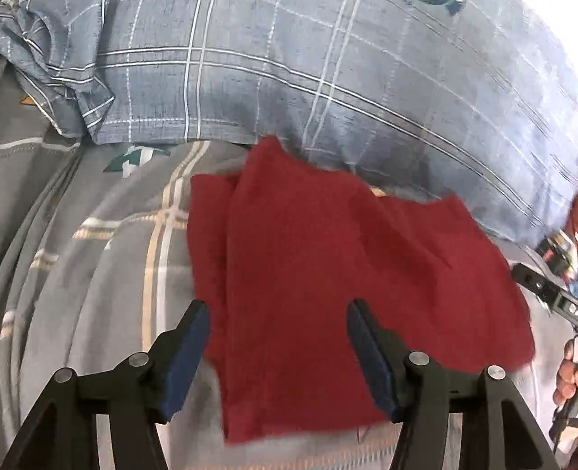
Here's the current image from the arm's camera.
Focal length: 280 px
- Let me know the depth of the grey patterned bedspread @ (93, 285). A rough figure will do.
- 16 centimetres.
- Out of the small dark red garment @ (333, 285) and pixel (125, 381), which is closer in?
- Pixel (125, 381).
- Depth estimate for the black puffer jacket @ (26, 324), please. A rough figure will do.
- I can't spot any black puffer jacket.
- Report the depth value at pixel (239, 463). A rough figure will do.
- 13 centimetres.
